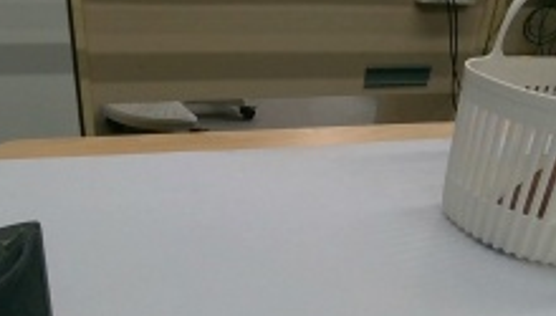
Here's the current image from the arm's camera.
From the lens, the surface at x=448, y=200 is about 14.4 inches away.
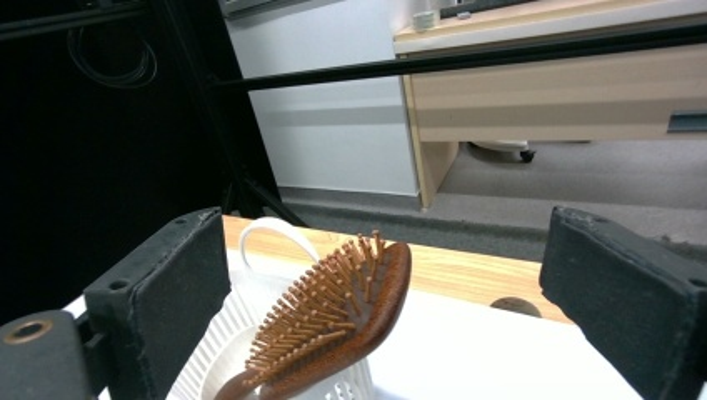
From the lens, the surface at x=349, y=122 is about 60.4 inches away.
